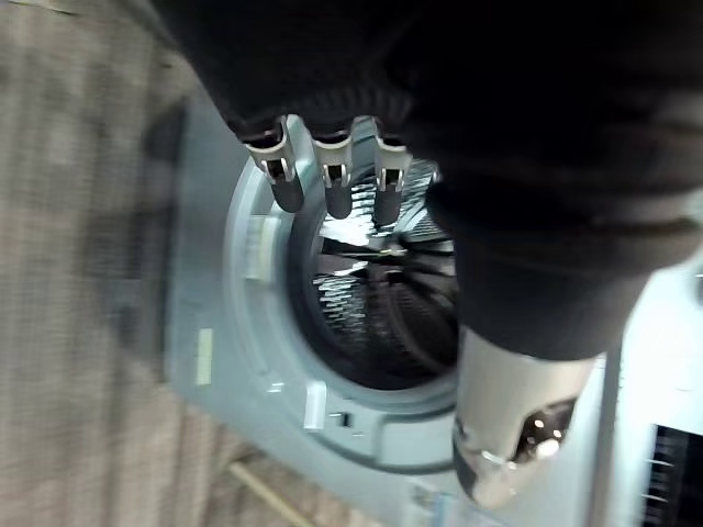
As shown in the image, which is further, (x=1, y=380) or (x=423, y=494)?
(x=1, y=380)

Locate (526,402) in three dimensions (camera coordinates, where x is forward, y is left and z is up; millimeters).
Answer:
(74, -37, -29)

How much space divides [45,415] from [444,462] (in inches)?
21.65

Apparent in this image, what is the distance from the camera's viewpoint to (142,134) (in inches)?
20.76

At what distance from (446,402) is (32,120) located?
0.609 meters

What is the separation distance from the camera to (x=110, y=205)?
0.504 metres

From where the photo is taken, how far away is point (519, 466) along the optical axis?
0.097 meters

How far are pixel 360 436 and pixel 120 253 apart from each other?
45.6 centimetres

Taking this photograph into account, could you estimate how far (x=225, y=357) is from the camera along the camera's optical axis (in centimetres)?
51.4

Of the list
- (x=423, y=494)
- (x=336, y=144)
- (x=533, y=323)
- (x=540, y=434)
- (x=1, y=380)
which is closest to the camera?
(x=533, y=323)

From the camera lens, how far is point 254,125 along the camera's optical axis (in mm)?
99

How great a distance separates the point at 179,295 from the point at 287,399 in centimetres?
30.2

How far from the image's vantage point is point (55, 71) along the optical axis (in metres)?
0.437

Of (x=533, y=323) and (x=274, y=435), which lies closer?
(x=533, y=323)

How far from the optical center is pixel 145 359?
0.564m

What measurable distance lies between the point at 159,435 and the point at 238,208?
44.2 centimetres

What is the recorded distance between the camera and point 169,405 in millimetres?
609

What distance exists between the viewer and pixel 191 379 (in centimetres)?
57.6

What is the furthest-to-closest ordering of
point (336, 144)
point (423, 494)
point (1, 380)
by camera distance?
point (1, 380), point (423, 494), point (336, 144)

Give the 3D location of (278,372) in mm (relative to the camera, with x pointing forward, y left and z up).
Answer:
(446, 109, -134)

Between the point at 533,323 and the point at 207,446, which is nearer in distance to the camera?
the point at 533,323

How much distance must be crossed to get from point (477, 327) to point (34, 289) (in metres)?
0.598

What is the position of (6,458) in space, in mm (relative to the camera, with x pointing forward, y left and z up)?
(437, 478, -252)
